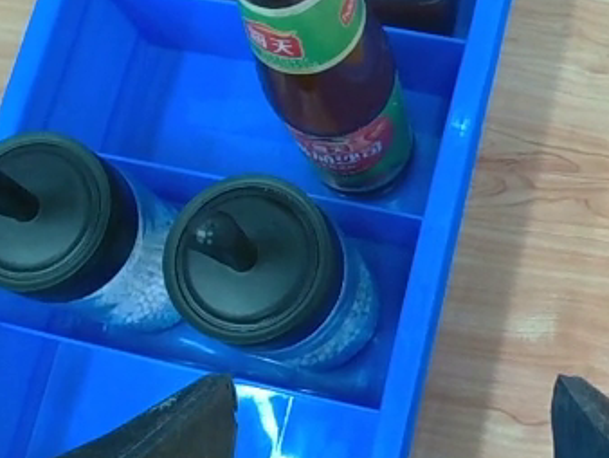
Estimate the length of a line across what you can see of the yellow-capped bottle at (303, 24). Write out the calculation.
True size: about 4.1 cm
Endpoints: (250, 46), (364, 1)
Apparent size = sqrt((364 - 250)^2 + (46 - 1)^2) = 123 px
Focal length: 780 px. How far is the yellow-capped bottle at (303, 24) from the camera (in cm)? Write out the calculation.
Distance = focal length * true size / apparent size = 780 * 4.1 / 123 = 26.0 cm
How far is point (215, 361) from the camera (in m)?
0.38
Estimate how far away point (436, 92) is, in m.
0.39
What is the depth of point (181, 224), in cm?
27.7
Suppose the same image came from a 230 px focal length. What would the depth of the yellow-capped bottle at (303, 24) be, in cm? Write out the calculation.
Distance = focal length * true size / apparent size = 230 * 4.1 / 123 = 7.7 cm
